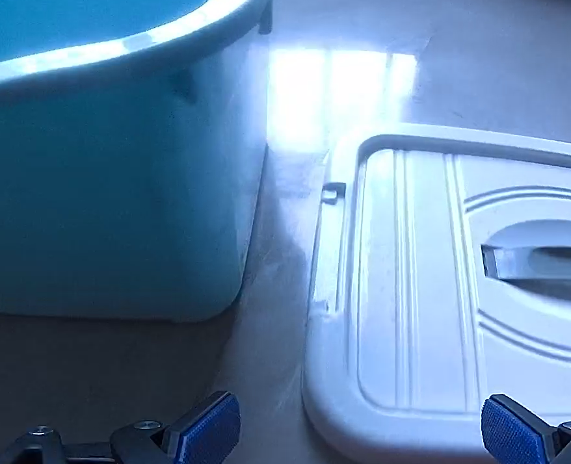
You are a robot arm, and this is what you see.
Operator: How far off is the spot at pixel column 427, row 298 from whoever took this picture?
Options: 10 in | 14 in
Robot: 10 in
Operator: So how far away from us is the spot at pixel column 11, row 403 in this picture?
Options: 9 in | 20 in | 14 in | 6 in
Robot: 9 in
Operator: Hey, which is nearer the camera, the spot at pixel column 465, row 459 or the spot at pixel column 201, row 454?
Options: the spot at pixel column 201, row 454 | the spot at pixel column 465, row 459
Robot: the spot at pixel column 201, row 454
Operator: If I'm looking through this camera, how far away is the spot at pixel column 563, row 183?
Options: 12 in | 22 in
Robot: 12 in
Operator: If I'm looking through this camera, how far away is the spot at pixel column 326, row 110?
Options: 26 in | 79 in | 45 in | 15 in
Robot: 15 in
